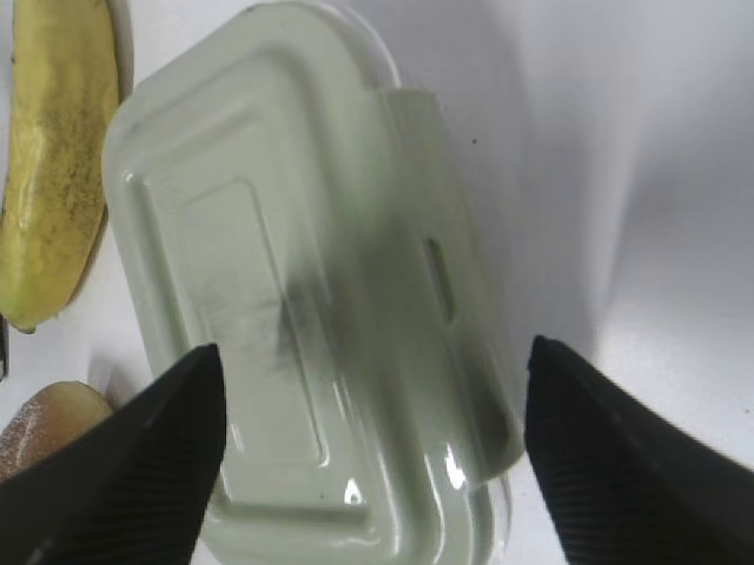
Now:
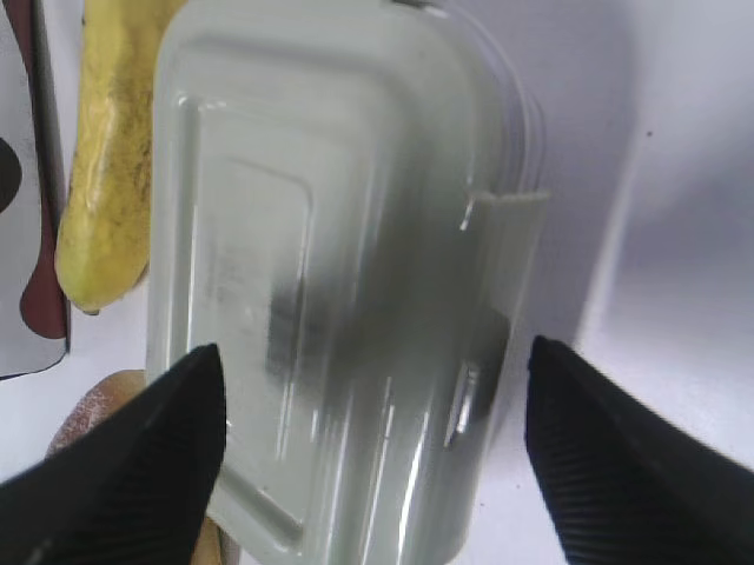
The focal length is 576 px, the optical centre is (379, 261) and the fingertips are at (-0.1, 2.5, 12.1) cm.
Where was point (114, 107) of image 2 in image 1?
[42, 135]
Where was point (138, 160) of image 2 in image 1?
[66, 182]
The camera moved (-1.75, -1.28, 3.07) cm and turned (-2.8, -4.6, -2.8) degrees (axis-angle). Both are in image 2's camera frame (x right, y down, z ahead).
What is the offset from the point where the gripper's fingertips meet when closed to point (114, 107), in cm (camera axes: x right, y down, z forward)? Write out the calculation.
Same point in image 1: (42, 135)
Lens distortion: small
Corrected for the turn = (42, 135) rotated by (2.8, 4.6, 2.8) degrees = (105, 96)
Disparity in y = 96 - 107 = -11 px
Pixels from centre = 96 - 261 = -165 px
Depth = (focal length * move down - pixels from centre * move ahead) / disparity = (576 * (-1.28) - (-165) * 3.07) / (-11) = (-737.28 - (-506.55)) / (-11) = -230.73 / (-11) = 21.0 cm
Right of the camera = (x - centre x) * depth / focal length = (114 - 379) * 21.0 / 576 = -9.7 cm
Down from the camera = (y - centre y) * depth / focal length = (107 - 261) * 21.0 / 576 = -5.6 cm
From the fingertips = (right, down, depth) - fingertips = (-9.7, -5.6, 21.0) - (-0.1, 2.5, 12.1) = (-9.6, -8.1, 8.9) cm
Would the fingertips close on that exact spot? no
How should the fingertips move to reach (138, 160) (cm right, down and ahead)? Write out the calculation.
Same point in image 1: (66, 182)
Lens distortion: small
Corrected for the turn = (66, 182) rotated by (2.8, 4.6, 2.8) degrees = (126, 143)
Disparity in y = 143 - 160 = -17 px
Pixels from centre = 143 - 261 = -118 px
Depth = (focal length * move down - pixels from centre * move ahead) / disparity = (576 * (-1.28) - (-118) * 3.07) / (-17) = (-737.28 - (-362.26)) / (-17) = -375.02 / (-17) = 22.1 cm
Right of the camera = (x - centre x) * depth / focal length = (138 - 379) * 22.1 / 576 = -9.2 cm
Down from the camera = (y - centre y) * depth / focal length = (160 - 261) * 22.1 / 576 = -3.9 cm
From the fingertips = (right, down, depth) - fingertips = (-9.2, -3.9, 22.1) - (-0.1, 2.5, 12.1) = (-9.1, -6.4, 10.0) cm
Would the fingertips close on that exact spot? no
